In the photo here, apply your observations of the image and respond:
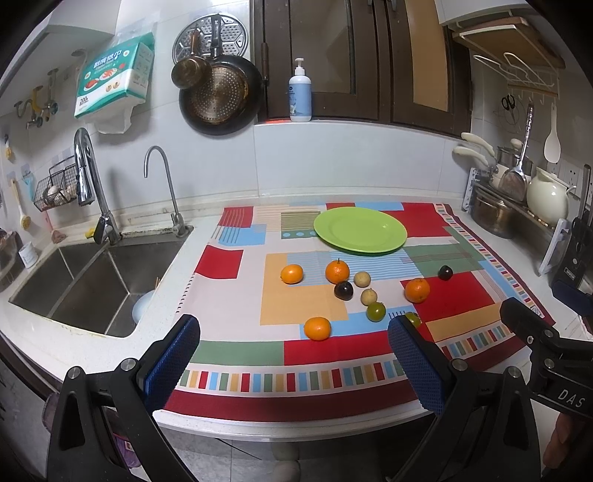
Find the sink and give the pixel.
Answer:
(85,282)

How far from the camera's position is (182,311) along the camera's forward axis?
310mm

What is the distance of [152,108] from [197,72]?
0.202 metres

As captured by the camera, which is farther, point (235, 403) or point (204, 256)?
point (204, 256)

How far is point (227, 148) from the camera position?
54.9cm

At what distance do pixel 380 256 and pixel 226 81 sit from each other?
1.743ft

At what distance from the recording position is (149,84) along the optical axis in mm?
409

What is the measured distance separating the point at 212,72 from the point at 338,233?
19.68 inches

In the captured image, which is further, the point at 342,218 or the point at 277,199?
the point at 277,199

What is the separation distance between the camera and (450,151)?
558 mm

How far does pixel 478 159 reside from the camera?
495 mm

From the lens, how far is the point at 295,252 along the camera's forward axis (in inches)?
18.03

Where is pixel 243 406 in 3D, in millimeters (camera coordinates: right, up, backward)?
(-55, -169, -204)

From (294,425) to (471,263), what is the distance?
1.557 feet

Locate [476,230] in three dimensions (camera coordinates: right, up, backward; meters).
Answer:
(0.557, 0.064, -0.528)

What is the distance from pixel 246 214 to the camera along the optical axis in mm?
605

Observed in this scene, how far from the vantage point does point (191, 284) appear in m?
0.358

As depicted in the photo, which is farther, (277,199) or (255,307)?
(277,199)
